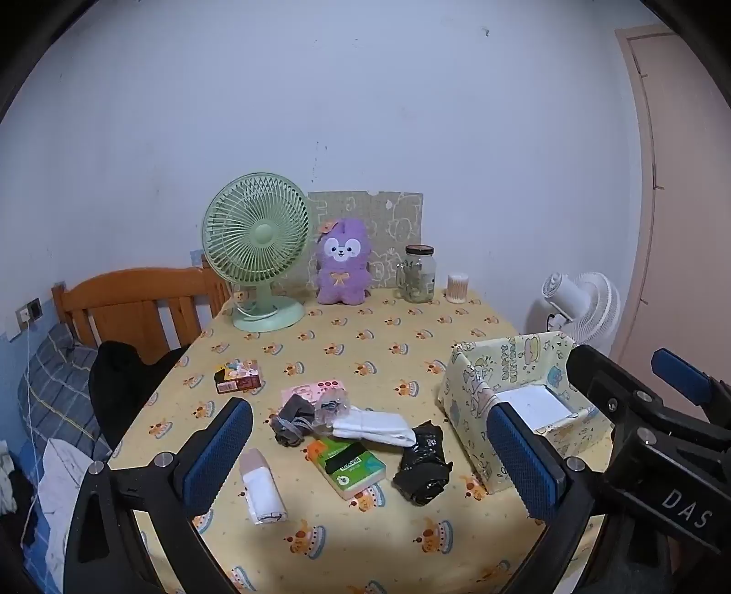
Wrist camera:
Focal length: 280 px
> Standing equally far from each, which of the purple plush toy or the white cloth seen at x=384, y=427 would call for the longer focal length to fill the shot?
[A] the purple plush toy [B] the white cloth
B
> Shooting from very close at one fixed distance, which of the purple plush toy or the white cloth seen at x=384, y=427 would need fewer photos stitched together to cover all of it?
[A] the purple plush toy [B] the white cloth
B
> In a depth image where larger numbers mean farther from the camera, which would have the smaller value, the purple plush toy or the mint-green fan?
[A] the purple plush toy [B] the mint-green fan
B
> Which of the purple plush toy or the mint-green fan could the wrist camera touch with a longer straight move?
[A] the purple plush toy [B] the mint-green fan
A
> If the image were rotated by two quarter turns, would the mint-green fan sit on the right or left?
[A] right [B] left
A
